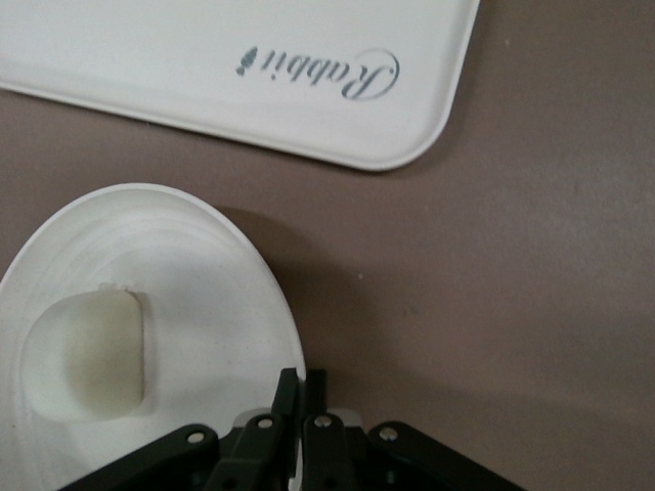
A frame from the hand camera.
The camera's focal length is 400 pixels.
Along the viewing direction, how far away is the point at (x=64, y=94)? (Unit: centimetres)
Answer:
The point at (x=64, y=94) sits about 22.5 centimetres away.
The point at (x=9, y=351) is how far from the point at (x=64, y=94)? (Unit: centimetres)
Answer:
About 14.4 centimetres apart.
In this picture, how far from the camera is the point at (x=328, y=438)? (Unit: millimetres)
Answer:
Maybe 109 millimetres.
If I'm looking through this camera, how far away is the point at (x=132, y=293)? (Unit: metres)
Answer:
It's 0.202 metres away.
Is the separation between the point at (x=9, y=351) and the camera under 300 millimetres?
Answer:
yes
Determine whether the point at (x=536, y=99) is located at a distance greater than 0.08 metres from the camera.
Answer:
yes
